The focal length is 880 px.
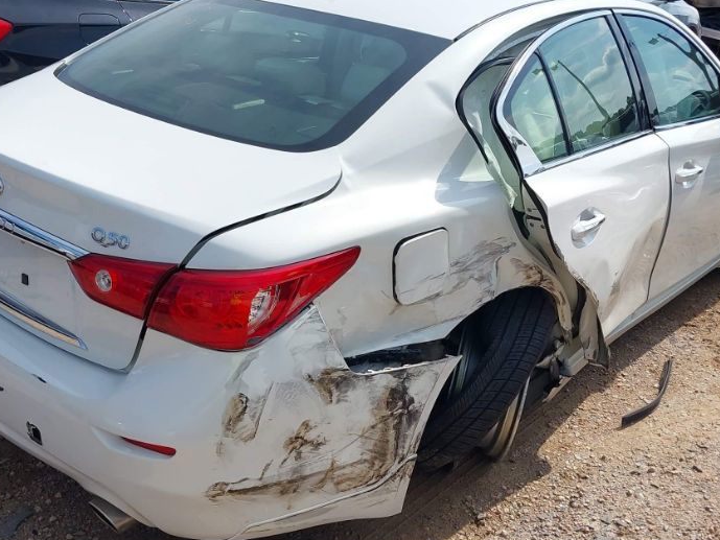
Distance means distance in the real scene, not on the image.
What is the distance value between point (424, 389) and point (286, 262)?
2.01 ft

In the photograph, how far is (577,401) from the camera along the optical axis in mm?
3646

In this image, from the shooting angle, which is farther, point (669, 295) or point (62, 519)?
point (669, 295)

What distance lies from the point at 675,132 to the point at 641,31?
447 millimetres

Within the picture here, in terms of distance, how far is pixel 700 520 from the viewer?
2.95 meters

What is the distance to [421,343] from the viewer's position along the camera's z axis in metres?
2.41

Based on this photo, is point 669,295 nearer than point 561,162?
No

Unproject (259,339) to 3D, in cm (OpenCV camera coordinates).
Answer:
(-23, 16, 205)

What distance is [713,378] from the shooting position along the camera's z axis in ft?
12.7

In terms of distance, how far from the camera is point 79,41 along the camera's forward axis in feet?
16.5

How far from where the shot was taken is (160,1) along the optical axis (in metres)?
5.41

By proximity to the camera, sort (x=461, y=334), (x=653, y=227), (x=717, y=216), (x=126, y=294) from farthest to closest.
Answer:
(x=717, y=216) → (x=653, y=227) → (x=461, y=334) → (x=126, y=294)

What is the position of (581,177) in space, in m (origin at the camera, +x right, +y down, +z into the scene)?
(0.74, -0.31, 2.96)

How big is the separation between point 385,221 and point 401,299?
21 centimetres

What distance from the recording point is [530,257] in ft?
8.99

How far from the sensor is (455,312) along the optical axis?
249cm

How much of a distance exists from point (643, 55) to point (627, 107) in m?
0.34

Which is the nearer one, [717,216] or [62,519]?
[62,519]

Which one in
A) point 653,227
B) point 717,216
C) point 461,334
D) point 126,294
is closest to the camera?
point 126,294

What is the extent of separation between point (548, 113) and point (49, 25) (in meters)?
3.13

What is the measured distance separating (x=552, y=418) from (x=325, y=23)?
1753mm

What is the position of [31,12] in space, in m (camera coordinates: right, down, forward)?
(-1.80, -1.42, 4.82)

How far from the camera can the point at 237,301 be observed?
2001 millimetres
